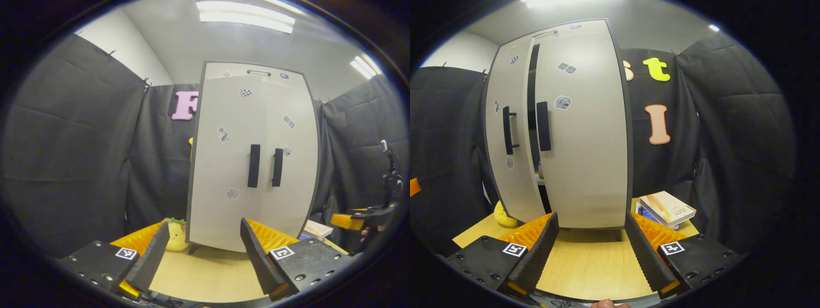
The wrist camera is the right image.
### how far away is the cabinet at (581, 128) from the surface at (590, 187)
~6.9 inches

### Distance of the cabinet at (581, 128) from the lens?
~12.4 inches

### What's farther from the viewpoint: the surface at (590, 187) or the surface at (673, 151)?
The surface at (673, 151)

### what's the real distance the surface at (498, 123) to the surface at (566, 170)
~10.2 inches

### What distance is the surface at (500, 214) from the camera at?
~15.9 inches

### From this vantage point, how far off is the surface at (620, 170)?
~13.9 inches

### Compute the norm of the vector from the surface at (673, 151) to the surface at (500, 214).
~43.9 inches

